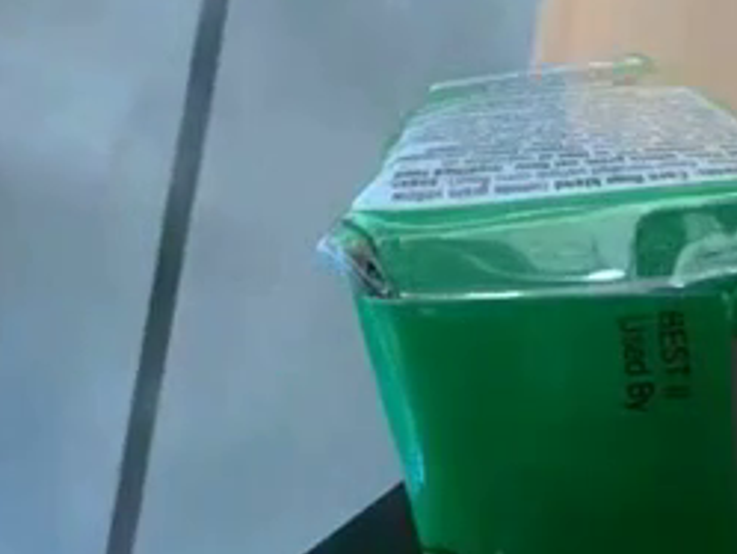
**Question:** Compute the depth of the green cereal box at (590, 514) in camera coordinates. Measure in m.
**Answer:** Maybe 0.071 m.

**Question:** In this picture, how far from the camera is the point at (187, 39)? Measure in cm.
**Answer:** 196.9 cm, roughly.

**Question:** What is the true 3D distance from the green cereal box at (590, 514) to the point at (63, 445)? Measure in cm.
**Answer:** Roughly 206.4 cm in a straight line.

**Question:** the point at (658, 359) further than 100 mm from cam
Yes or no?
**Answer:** No

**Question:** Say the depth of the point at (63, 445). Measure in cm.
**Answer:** The depth is 201.4 cm.

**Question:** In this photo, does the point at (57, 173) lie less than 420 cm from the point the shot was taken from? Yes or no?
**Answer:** Yes

